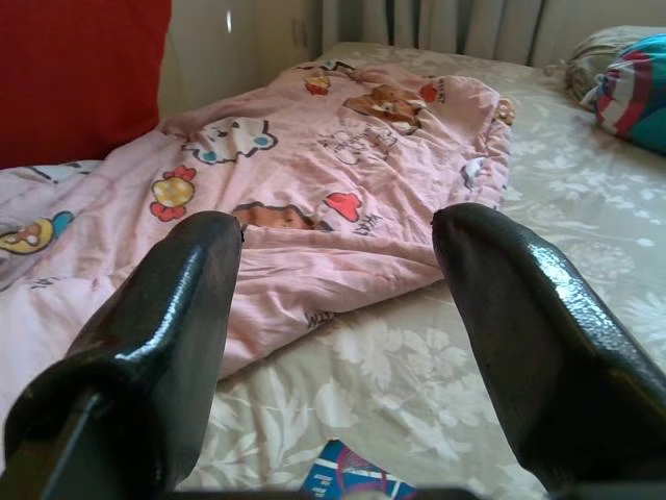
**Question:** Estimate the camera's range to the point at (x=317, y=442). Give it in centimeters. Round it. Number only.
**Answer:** 40

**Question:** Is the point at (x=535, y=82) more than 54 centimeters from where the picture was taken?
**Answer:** yes

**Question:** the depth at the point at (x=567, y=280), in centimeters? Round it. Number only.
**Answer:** 6

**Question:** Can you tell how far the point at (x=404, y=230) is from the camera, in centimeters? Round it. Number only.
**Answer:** 61

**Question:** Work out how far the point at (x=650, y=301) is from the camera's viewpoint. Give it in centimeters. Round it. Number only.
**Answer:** 54

